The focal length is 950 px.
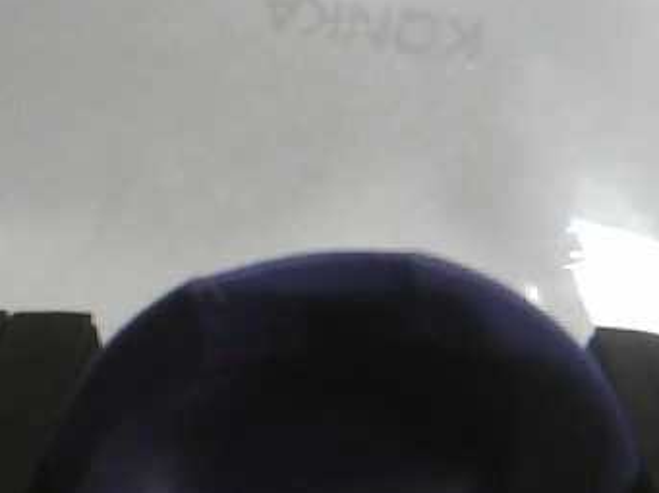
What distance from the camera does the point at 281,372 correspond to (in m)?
0.103

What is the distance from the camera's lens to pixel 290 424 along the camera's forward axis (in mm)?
105

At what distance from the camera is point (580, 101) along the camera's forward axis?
14.3 centimetres

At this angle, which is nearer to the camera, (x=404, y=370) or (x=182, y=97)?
(x=404, y=370)

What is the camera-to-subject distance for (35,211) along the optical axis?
14.9 centimetres

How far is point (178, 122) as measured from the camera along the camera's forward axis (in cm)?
14.5

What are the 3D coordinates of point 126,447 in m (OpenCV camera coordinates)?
(-0.021, 0.021, 0.100)

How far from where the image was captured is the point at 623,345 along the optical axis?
0.107 meters

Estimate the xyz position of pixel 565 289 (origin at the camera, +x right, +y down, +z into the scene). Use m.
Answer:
(0.038, 0.007, 0.154)

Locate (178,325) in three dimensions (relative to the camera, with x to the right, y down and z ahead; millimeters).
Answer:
(-15, 8, 98)

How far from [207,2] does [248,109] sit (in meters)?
0.017

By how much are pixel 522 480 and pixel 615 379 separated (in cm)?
1.4

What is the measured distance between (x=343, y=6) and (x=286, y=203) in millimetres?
32

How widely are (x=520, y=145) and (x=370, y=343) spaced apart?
58mm

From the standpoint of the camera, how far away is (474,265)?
0.500 feet

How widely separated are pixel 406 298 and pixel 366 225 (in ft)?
0.178

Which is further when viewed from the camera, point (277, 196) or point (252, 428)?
point (277, 196)

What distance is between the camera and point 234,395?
4.06 inches

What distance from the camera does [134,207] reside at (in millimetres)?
149

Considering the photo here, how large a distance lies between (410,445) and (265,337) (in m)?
0.021

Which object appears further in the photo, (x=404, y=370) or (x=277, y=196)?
(x=277, y=196)
